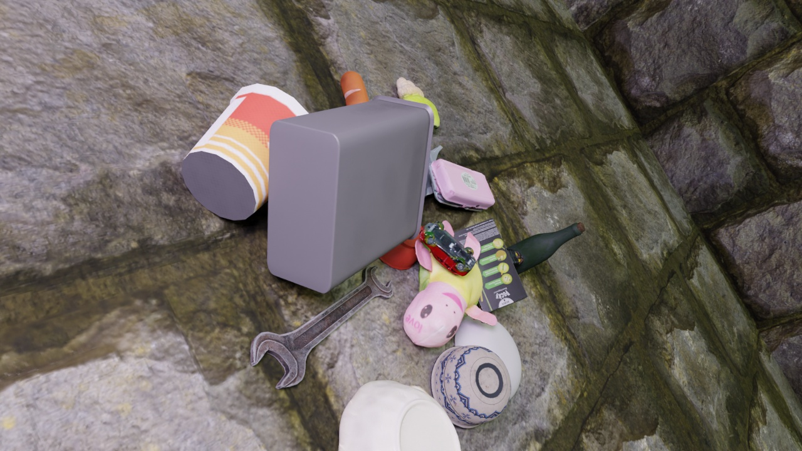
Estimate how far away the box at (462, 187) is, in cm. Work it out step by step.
Endpoints: (430, 176), (495, 200)
True size ~ 12.7 cm
Apparent size = sqrt((495 - 430)**2 + (200 - 176)**2) = 69 px
Focal length ~ 570 px
Distance = focal length * true size / apparent size = 570 * 12.7 / 69 = 104.9 cm
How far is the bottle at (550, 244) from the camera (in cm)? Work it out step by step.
Endpoints: (513, 260), (584, 225)
True size ~ 14.5 cm
Apparent size = sqrt((584 - 513)**2 + (260 - 225)**2) = 79 px
Distance = focal length * true size / apparent size = 570 * 14.5 / 79 = 104.6 cm
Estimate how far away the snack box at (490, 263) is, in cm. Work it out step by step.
Endpoints: (474, 224), (505, 306)
True size ~ 15.1 cm
Apparent size = sqrt((505 - 474)**2 + (306 - 224)**2) = 88 px
Distance = focal length * true size / apparent size = 570 * 15.1 / 88 = 97.8 cm
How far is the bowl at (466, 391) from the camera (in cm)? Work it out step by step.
Endpoints: (469, 345), (469, 428)
True size ~ 11.6 cm
Apparent size = 428 - 345 = 83 px
Distance = focal length * true size / apparent size = 570 * 11.6 / 83 = 79.7 cm
